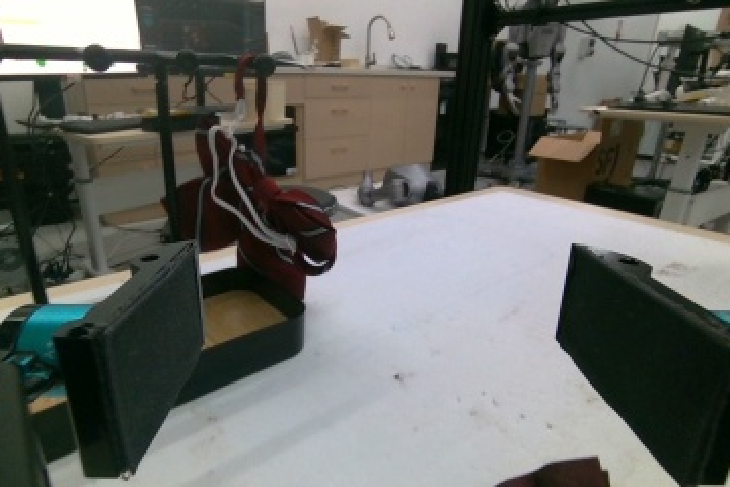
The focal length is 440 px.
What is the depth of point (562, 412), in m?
0.253
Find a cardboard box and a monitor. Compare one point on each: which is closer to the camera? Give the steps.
Cardboard box: at (582, 157), depth ≈ 203.0 cm
Monitor: at (39, 23), depth ≈ 134.9 cm
Depths: 134.9 < 203.0
Answer: monitor
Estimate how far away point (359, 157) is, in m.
3.217
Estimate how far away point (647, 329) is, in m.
0.072
